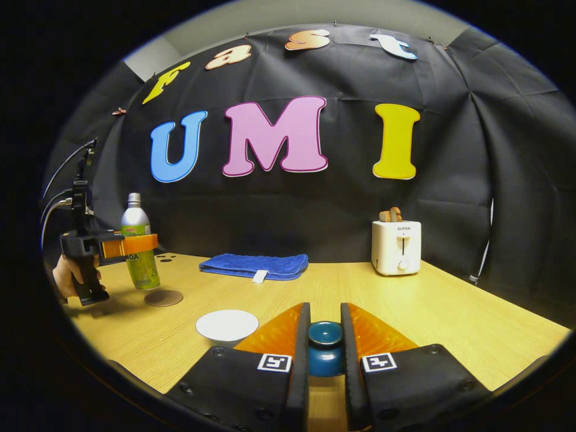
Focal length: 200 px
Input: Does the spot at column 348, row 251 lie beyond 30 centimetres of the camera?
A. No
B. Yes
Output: B
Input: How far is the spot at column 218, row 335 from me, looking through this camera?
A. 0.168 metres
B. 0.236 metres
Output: A
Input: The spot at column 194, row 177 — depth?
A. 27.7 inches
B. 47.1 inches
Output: A
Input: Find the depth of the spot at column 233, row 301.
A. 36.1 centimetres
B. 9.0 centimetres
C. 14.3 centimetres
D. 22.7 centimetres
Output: A
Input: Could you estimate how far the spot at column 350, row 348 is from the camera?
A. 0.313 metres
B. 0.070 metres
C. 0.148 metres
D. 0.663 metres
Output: B
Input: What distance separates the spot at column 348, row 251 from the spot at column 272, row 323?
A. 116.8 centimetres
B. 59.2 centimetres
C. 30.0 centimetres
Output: B
